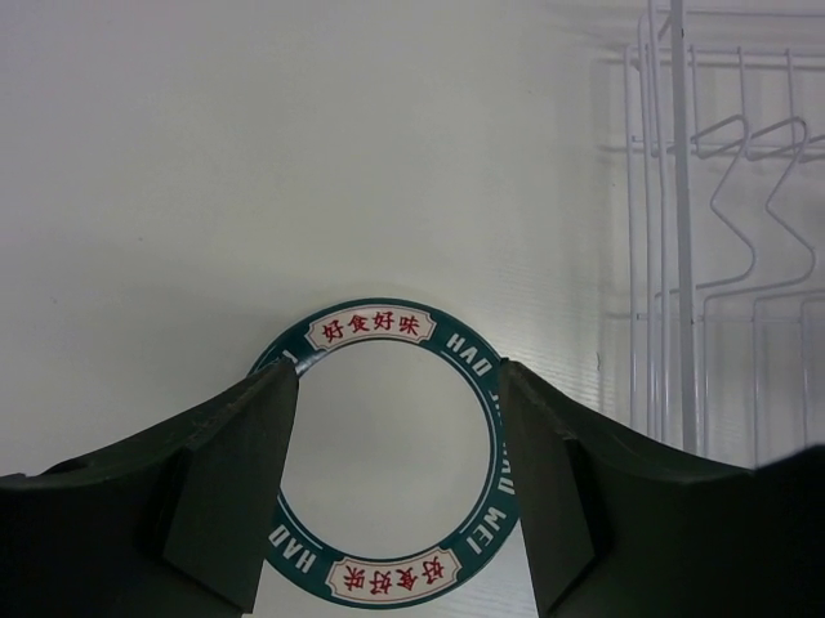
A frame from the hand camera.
Prompt: The rack at [726, 119] left of the gripper?
a) No
b) Yes
Response: a

Prompt: Along the approach direction, how far is the rack at [726, 119] past the fingertips?
a) 22.9 cm
b) 12.1 cm
Response: a

